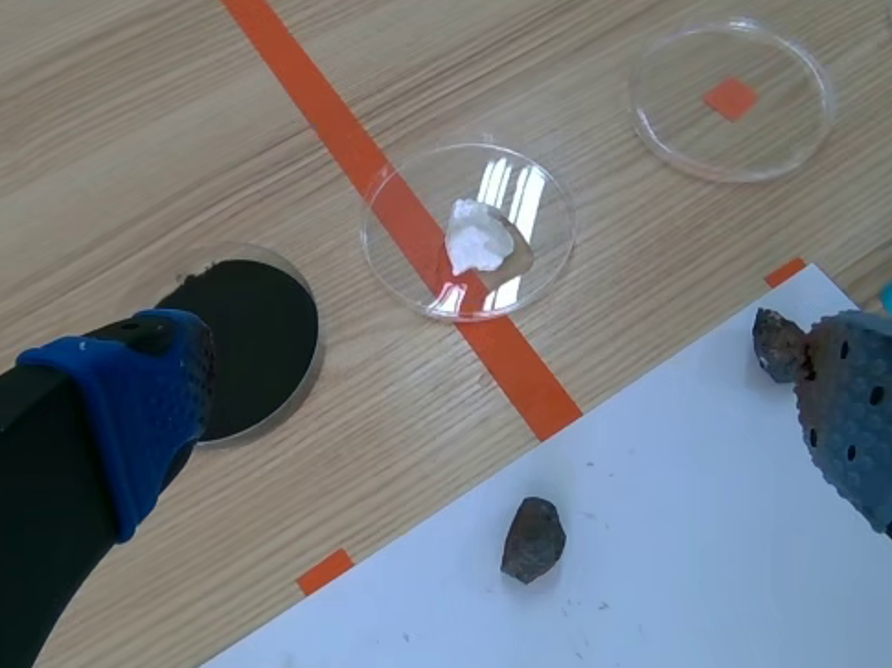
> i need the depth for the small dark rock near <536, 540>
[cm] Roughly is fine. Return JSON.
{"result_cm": 24}
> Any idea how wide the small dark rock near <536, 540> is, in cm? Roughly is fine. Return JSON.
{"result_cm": 2}
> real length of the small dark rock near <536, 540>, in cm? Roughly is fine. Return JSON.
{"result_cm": 3}
